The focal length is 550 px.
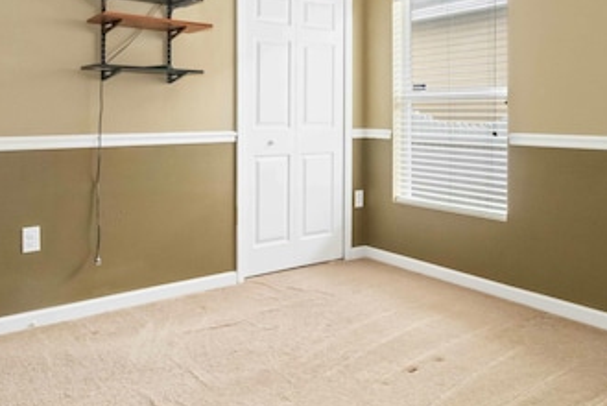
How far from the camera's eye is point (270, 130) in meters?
3.61

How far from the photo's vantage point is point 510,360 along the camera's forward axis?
101 inches

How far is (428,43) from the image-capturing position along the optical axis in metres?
3.64

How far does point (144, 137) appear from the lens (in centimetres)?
307

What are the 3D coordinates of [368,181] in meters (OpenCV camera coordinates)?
(0.47, -0.17, 4.17)

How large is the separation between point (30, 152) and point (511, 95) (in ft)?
8.60

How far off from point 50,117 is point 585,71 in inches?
108

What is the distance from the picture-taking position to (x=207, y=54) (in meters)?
3.25

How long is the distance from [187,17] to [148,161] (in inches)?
34.9

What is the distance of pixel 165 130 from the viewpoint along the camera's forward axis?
315 cm

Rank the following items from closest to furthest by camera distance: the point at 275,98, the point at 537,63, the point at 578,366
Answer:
the point at 578,366
the point at 537,63
the point at 275,98

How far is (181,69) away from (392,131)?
1.60 metres

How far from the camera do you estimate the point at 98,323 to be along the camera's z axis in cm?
289

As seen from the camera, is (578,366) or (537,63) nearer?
(578,366)

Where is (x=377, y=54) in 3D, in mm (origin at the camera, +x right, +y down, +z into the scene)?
(532, -1086, 3944)

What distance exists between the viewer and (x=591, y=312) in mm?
2987

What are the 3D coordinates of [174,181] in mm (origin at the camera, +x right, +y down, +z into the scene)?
(-761, -134, 3229)

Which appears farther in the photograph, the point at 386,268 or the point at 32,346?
the point at 386,268

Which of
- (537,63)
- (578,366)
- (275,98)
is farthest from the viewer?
(275,98)

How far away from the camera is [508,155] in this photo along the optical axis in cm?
324

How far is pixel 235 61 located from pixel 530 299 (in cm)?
219

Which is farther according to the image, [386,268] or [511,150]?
[386,268]

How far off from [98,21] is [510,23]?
2.28 m
